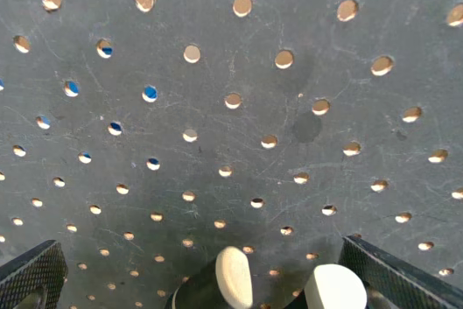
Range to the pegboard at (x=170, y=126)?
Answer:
From the viewpoint of this photo, the pegboard is 9.5 centimetres away.
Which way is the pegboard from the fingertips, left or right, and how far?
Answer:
The side-to-side move that centers the gripper on the pegboard is 1.0 centimetres left.
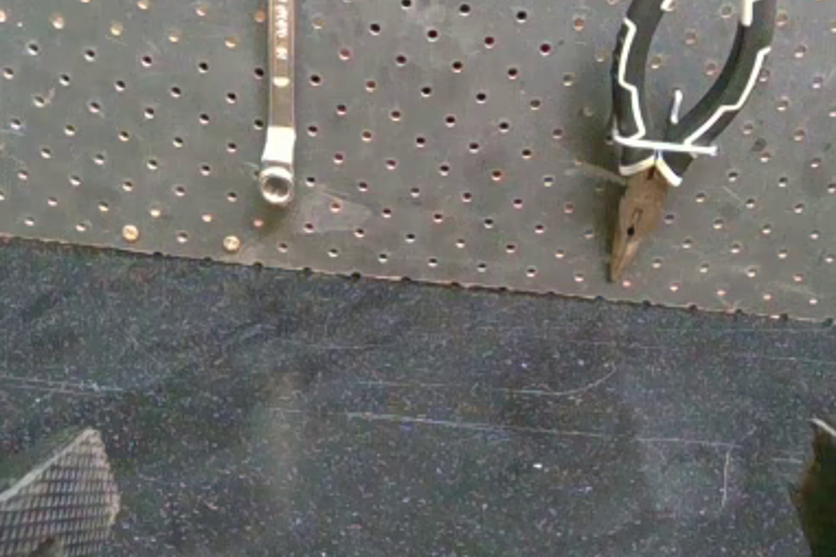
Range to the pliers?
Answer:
From the viewpoint of this photo, the pliers are 31.0 centimetres away.
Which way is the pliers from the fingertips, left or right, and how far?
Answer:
The side-to-side move that centers the gripper on the pliers is 8.2 centimetres right.
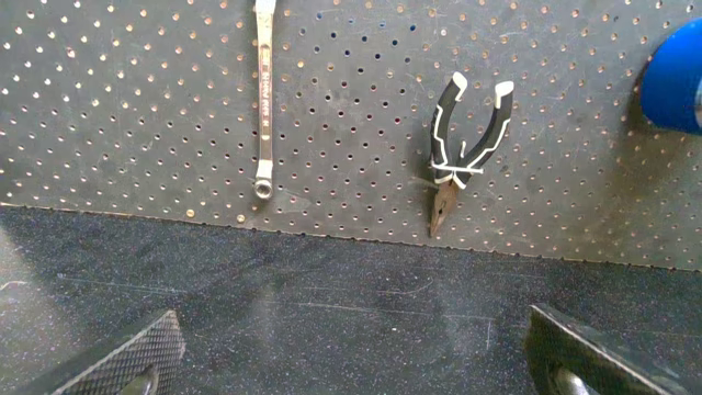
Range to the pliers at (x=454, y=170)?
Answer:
From the viewpoint of this photo, the pliers at (x=454, y=170) are 31.1 centimetres away.
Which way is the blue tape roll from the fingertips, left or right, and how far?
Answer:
The side-to-side move that centers the gripper on the blue tape roll is 25.1 centimetres right.
